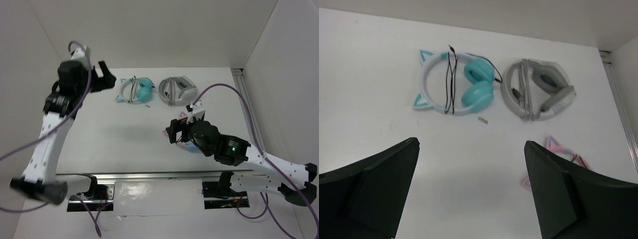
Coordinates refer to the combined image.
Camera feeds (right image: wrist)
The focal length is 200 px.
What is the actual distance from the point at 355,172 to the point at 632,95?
947 mm

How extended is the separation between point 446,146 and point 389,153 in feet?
1.287

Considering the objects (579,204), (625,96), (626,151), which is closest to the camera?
(579,204)

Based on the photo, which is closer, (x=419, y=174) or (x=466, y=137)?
(x=419, y=174)

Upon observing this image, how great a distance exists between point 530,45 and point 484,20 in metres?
0.196

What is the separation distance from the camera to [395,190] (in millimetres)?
109

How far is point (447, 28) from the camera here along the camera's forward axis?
0.598 m

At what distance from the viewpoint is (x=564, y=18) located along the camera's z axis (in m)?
0.621

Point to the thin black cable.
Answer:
(451, 81)

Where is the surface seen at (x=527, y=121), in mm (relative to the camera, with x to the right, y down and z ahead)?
(147, 1, 594)

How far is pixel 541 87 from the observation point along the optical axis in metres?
0.642

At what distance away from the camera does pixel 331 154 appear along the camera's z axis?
41.2 centimetres

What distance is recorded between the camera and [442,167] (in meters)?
0.478

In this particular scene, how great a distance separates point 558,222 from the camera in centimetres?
8.6

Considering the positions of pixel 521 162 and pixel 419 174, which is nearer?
pixel 419 174

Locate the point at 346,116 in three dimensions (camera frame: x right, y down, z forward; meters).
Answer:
(-0.300, -0.012, 0.443)

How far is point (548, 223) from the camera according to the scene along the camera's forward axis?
0.099 metres

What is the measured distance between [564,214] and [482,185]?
1.429 feet
